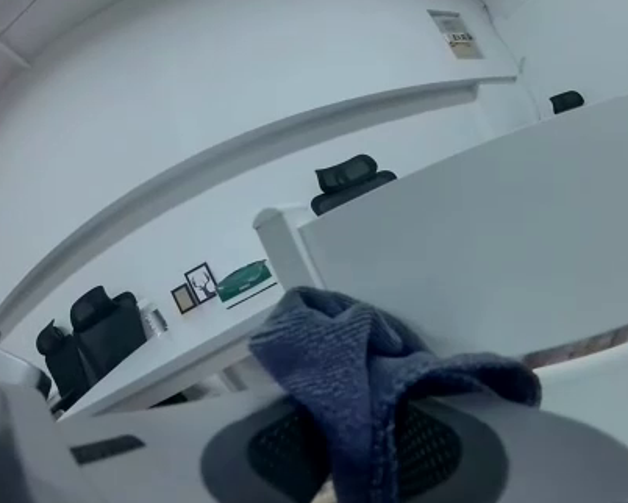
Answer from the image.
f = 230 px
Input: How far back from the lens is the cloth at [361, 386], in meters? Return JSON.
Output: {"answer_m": 0.08}
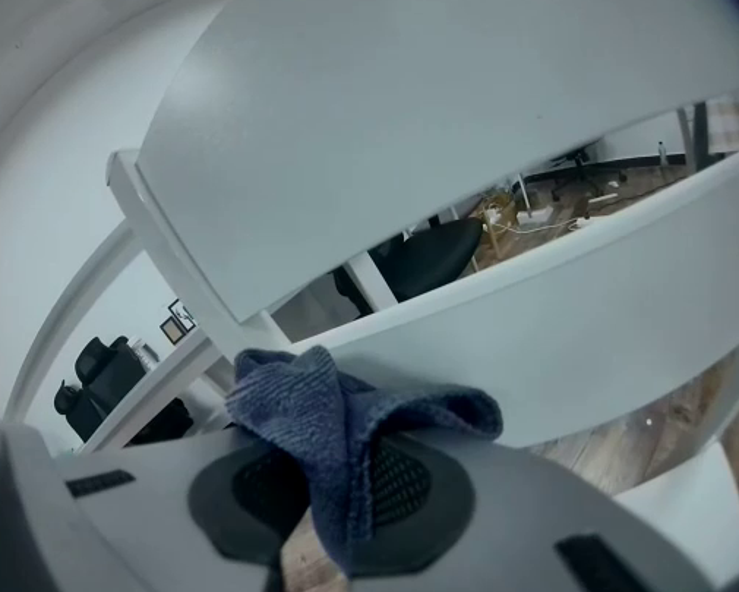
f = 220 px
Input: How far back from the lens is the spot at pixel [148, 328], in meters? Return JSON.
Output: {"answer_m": 0.97}
